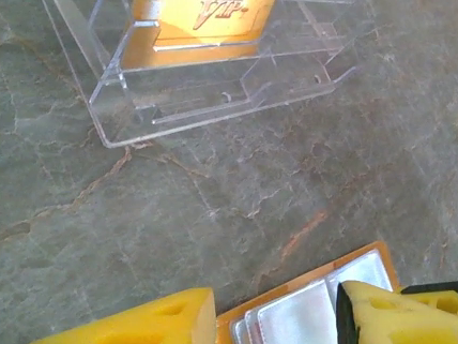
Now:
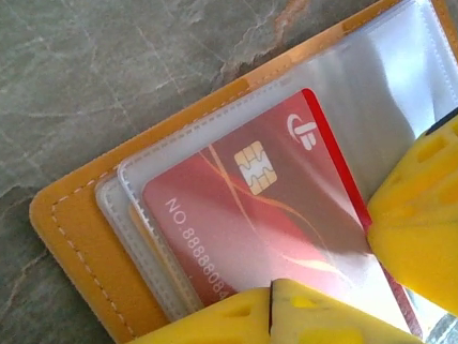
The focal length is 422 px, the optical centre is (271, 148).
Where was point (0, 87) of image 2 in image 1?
[166, 280]
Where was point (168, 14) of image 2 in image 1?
[233, 248]
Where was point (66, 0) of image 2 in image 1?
[195, 241]
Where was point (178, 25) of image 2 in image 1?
[237, 253]
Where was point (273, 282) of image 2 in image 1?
moved
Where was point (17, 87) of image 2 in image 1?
[172, 281]
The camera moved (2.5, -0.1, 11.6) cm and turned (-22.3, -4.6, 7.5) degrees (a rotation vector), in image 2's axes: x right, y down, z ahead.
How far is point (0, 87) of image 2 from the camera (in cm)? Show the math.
Same point in image 1: (166, 280)
Lens distortion: small
With the camera's turn undone = (166, 280) rotated by (22.3, 4.6, -7.5) degrees = (212, 121)
Parallax in x = 212 − 0 = 212 px
Pixels from centre = 212 − 271 = -59 px
Depth = (focal length × move right − pixels from centre × move ahead) / parallax = (422 × 2.5 − (-59) × 11.6) / 212 = (1055 − (-684.4)) / 212 = 1739.4 / 212 = 8.2 cm
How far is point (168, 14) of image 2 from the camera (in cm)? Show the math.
Same point in image 1: (233, 248)
Lens distortion: small
With the camera's turn undone = (233, 248) rotated by (22.3, 4.6, -7.5) degrees = (270, 84)
Parallax in x = 270 − 168 = 102 px
Pixels from centre = 270 − 271 = -1 px
Depth = (focal length × move right − pixels from centre × move ahead) / parallax = (422 × 2.5 − (-1) × 11.6) / 102 = (1055 − (-11.6)) / 102 = 1066.6 / 102 = 10.5 cm
